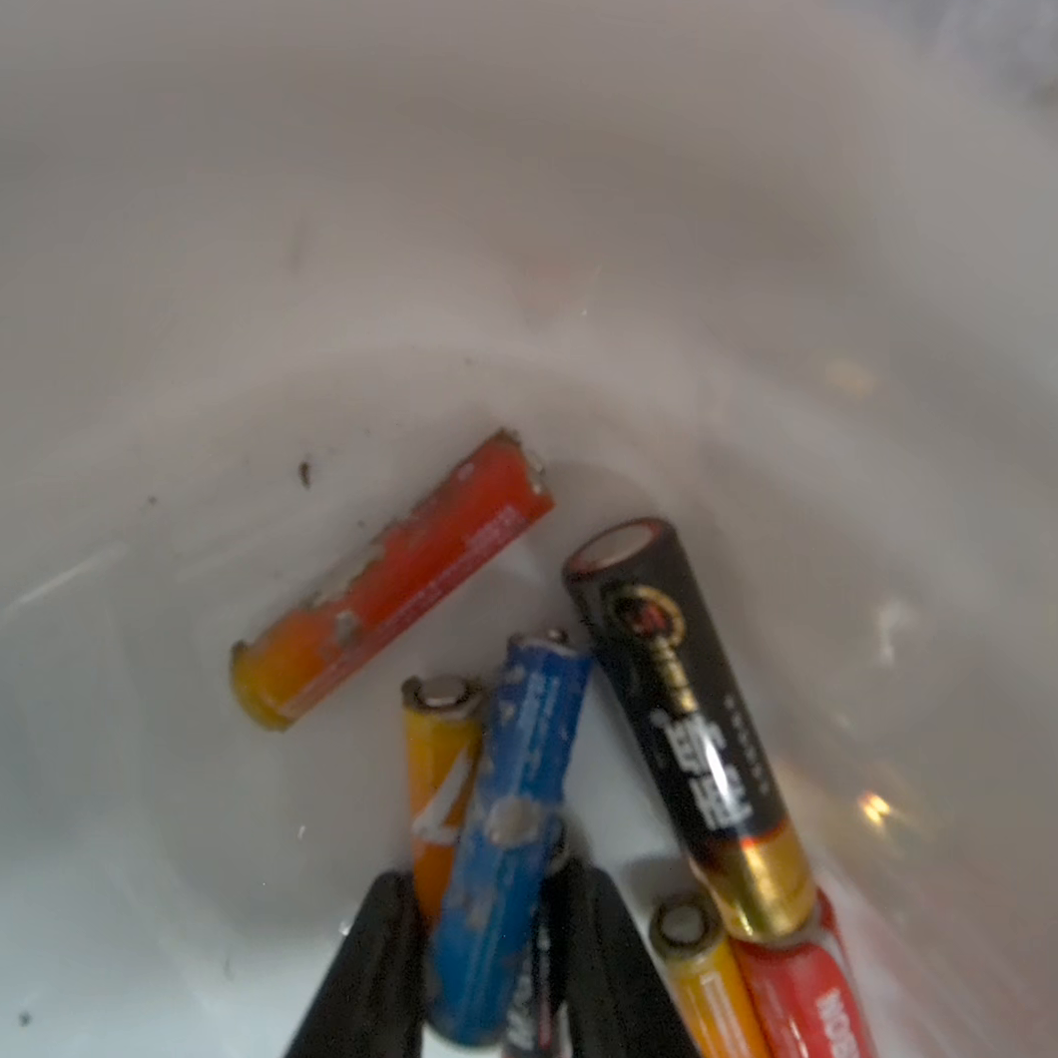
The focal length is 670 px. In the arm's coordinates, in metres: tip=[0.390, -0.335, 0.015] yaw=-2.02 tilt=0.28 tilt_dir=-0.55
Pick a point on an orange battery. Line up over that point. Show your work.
Orange battery: pixel (482, 506)
Where the gripper would land: (495, 906)
Error right in the picture ≈ -0.002 m
Error up in the picture ≈ 0.055 m
Picture right, in the arm's axes = (cos(yaw), sin(yaw)) = (cos(-2.02), sin(-2.02)) = (-0.434, -0.901)
Picture up, in the arm's axes = (-sin(yaw), cos(yaw)) = (0.901, -0.434)
Move = error right × picture right + error up × picture up = -0.002 × (-0.434, -0.901) + 0.055 × (0.901, -0.434) = (0.050, -0.022) m
Target = tip + move = (0.390, -0.335) + (0.050, -0.022) = (0.440, -0.357) m
Distance to move = √(0.050² + (-0.022)²) = 0.055 m
Lined up to begin with (within 0.02 m)? 0.055 ≥ 0.02, so no
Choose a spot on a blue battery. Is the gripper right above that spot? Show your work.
Blue battery: pixel (482, 930)
Where the gripper would land: (495, 906)
Error right in the picture ≈ -0.002 m
Error up in the picture ≈ 0.011 m (measured parallel to the ground, though from here the point appears below the landing spot)
Picture right, in the arm's axes = (cos(yaw), sin(yaw)) = (cos(-2.02), sin(-2.02)) = (-0.434, -0.901)
Picture up, in the arm's axes = (-sin(yaw), cos(yaw)) = (0.901, -0.434)
Move = error right × picture right + error up × picture up = -0.002 × (-0.434, -0.901) + 0.011 × (0.901, -0.434) = (0.011, -0.003) m
Target = tip + move = (0.390, -0.335) + (0.011, -0.003) = (0.401, -0.338) m
Distance to move = √(0.011² + (-0.003)²) = 0.011 m
Lined up (within 0.02 m)? 0.011 < 0.02, so yes
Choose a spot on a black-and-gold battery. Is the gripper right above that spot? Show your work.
Black-and-gold battery: pixel (629, 572)
Where the gripper would land: (495, 906)
Error right in the picture ≈ 0.015 m
Error up in the picture ≈ 0.048 m
Picture right, in the arm's axes = (cos(yaw), sin(yaw)) = (cos(-2.02), sin(-2.02)) = (-0.434, -0.901)
Picture up, in the arm's axes = (-sin(yaw), cos(yaw)) = (0.901, -0.434)
Move = error right × picture right + error up × picture up = 0.015 × (-0.434, -0.901) + 0.048 × (0.901, -0.434) = (0.037, -0.034) m
Target = tip + move = (0.390, -0.335) + (0.037, -0.034) = (0.427, -0.369) m
Distance to move = √(0.037² + (-0.034)²) = 0.050 m
Lined up (within 0.02 m)? 0.050 ≥ 0.02, so no
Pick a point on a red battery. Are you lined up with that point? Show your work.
Red battery: pixel (808, 1013)
Where the gripper would land: (495, 906)
Error right in the picture ≈ 0.039 m
Error up in the picture ≈ -0.005 m
Picture right, in the arm's axes = (cos(yaw), sin(yaw)) = (cos(-2.02), sin(-2.02)) = (-0.434, -0.901)
Picture up, in the arm's axes = (-sin(yaw), cos(yaw)) = (0.901, -0.434)
Move = error right × picture right + error up × picture up = 0.039 × (-0.434, -0.901) + (-0.005) × (0.901, -0.434) = (-0.021, -0.033) m
Target = tip + move = (0.390, -0.335) + (-0.021, -0.033) = (0.369, -0.368) m
Distance to move = √((-0.021)² + (-0.033)²) = 0.039 m
Lined up (within 0.02 m)? 0.039 ≥ 0.02, so no
